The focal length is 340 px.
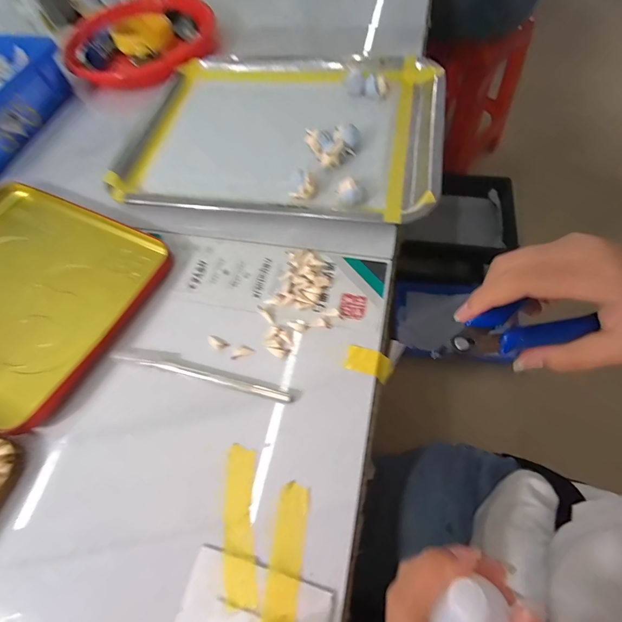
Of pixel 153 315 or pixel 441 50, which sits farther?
pixel 441 50

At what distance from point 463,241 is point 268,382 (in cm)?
106.6

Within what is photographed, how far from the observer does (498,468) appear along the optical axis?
16.09 inches

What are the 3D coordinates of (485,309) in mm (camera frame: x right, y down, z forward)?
(107, -1, 208)

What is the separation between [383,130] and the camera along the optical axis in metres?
0.375

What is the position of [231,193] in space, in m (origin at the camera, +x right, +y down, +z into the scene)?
(-0.087, -0.129, 0.371)

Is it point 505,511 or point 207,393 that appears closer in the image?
point 207,393

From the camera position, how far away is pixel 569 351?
0.198 metres

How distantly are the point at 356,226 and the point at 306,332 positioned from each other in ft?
0.378

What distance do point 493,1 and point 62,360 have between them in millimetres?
1252

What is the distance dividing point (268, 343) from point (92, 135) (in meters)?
0.370

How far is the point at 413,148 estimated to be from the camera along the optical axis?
1.174 ft

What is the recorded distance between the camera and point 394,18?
1.635 ft

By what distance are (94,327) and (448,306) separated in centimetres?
98.7

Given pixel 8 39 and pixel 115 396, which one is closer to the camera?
pixel 115 396

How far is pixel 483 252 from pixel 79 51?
1002 mm

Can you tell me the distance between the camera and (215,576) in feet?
0.704

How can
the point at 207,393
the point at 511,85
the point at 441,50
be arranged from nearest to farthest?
the point at 207,393
the point at 441,50
the point at 511,85

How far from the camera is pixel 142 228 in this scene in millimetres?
350

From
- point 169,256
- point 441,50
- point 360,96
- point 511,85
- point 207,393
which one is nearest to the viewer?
point 207,393

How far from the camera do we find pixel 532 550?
0.301 m

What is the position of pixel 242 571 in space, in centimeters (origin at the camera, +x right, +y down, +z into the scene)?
(-4.3, 16.5, 21.5)

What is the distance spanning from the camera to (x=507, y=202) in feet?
3.565
